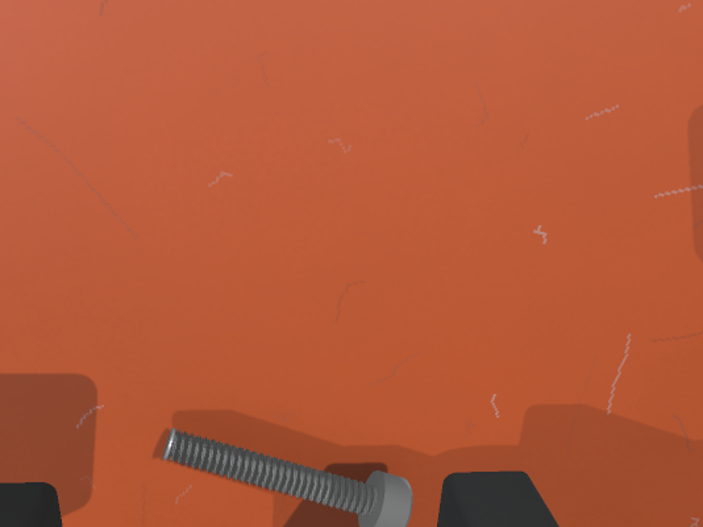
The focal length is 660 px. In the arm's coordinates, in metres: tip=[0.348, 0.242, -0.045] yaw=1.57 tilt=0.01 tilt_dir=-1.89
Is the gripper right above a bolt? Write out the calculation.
Bolt: pixel (369, 499)
Where the gripper would land: (253, 393)
Gap right in the image ≈ 0.021 m
Gap up in the image ≈ -0.018 m
Image right, in the arm's axes = (cos(yaw), sin(yaw)) = (cos(1.57), sin(1.57)) = (0.001, 1.000)
Image up, in the arm's axes = (-sin(yaw), cos(yaw)) = (-1.000, 0.001)
Move = gap right × image right + gap up × image up = 0.021 × (0.001, 1.000) + (-0.018) × (-1.000, 0.001) = (0.018, 0.021) m
Target = tip + move = (0.348, 0.242) + (0.018, 0.021) = (0.366, 0.263) m
Length of the move = √(0.018² + 0.021²) = 0.028 m
Lined up (within 0.02 m)? 0.028 ≥ 0.02, so no
